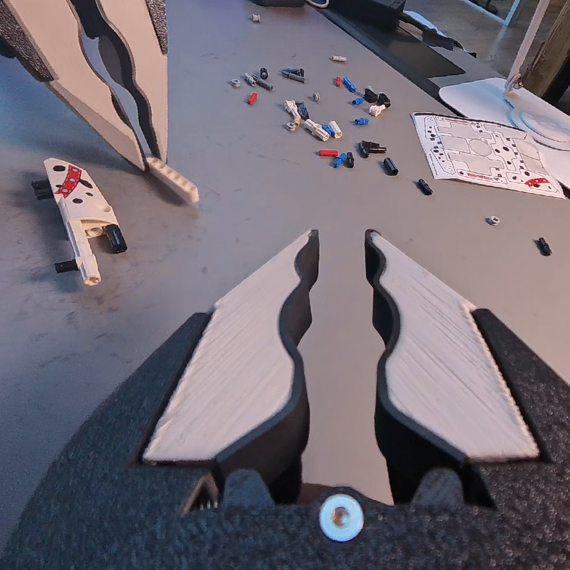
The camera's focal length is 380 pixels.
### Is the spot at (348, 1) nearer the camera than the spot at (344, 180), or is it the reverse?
The spot at (344, 180).

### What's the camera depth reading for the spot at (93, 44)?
356 millimetres.

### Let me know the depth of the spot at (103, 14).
212 millimetres.

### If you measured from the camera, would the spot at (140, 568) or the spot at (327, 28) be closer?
The spot at (140, 568).

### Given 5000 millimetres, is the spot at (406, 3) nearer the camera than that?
Yes.

